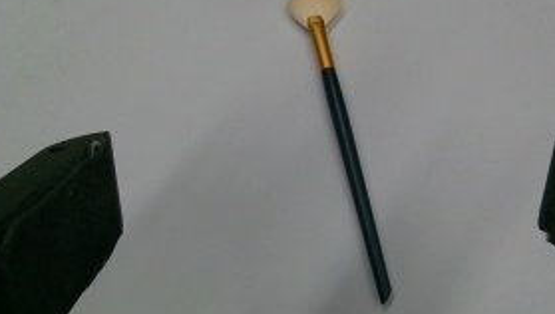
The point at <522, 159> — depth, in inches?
About 7.3 in
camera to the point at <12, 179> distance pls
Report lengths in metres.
About 0.075 m
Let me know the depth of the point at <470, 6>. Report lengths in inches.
About 8.9 in
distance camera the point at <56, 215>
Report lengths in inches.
About 2.9 in
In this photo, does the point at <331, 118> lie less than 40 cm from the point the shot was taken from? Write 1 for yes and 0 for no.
1
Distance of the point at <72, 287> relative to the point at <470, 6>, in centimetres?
About 22.9 cm
